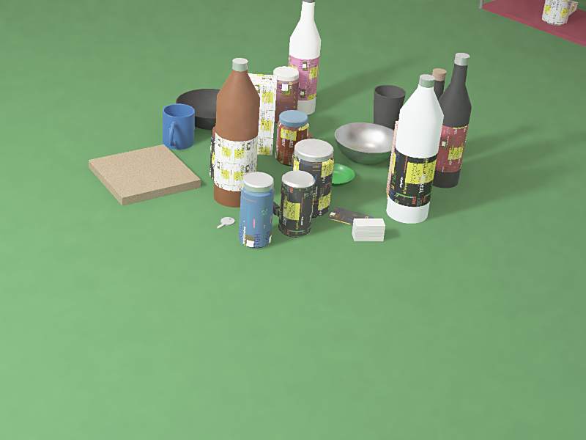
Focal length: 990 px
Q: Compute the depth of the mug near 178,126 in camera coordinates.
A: 2.25 metres
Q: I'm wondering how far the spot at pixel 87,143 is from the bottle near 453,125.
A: 0.83 metres
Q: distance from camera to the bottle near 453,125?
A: 2.14 metres
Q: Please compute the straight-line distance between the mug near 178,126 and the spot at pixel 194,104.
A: 0.20 metres
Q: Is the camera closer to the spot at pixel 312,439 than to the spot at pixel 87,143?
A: yes
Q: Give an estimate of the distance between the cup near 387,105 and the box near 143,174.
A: 0.62 metres
